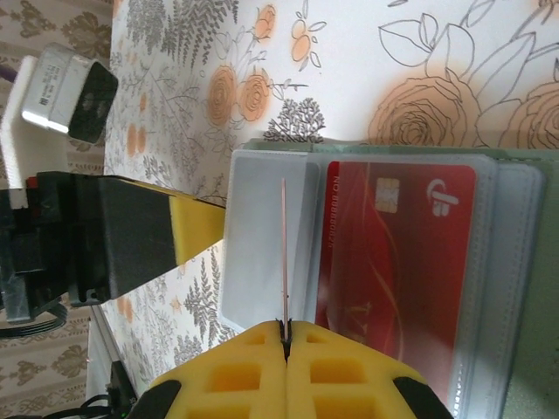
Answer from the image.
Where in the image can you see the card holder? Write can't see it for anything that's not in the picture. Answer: (533, 350)
